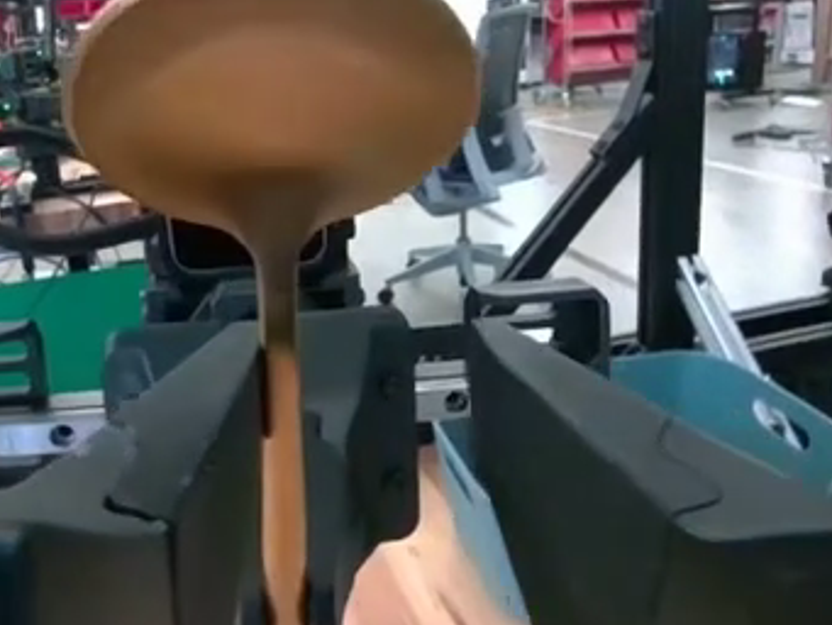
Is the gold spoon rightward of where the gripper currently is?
No.
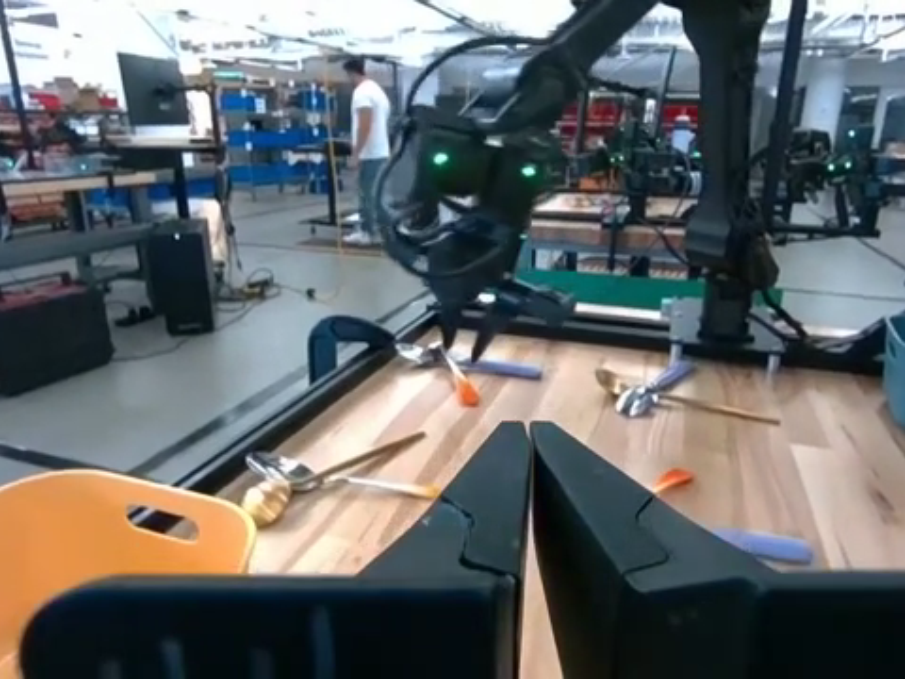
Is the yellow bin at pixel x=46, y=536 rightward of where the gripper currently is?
No.
